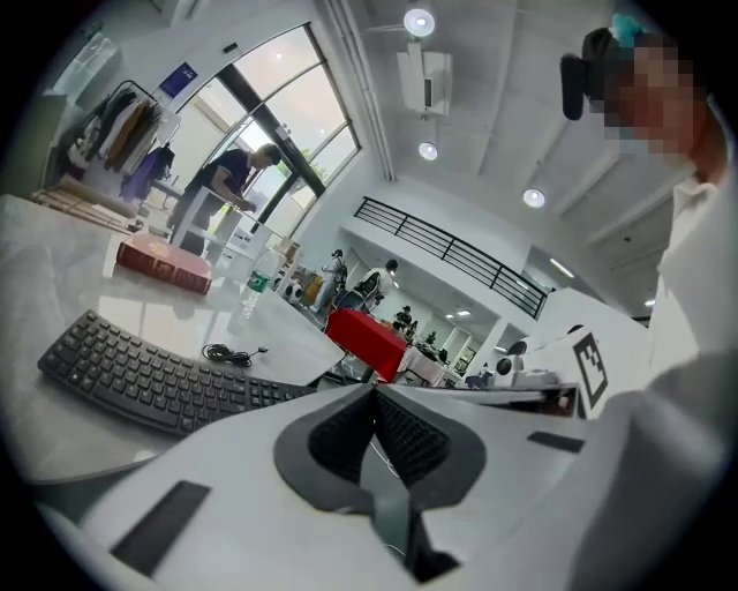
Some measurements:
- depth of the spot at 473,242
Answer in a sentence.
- In camera coordinates, the spot at 473,242 has a depth of 384 cm.
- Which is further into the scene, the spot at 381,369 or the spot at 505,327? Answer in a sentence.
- Checking the spot at 381,369 against the spot at 505,327, the farther from the camera turns out to be the spot at 505,327.
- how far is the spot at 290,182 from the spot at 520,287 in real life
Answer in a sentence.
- From the spot at 520,287 to the spot at 290,182 it is 594 cm.
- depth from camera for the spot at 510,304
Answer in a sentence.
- In this image, the depth of the spot at 510,304 is roughly 352 cm.
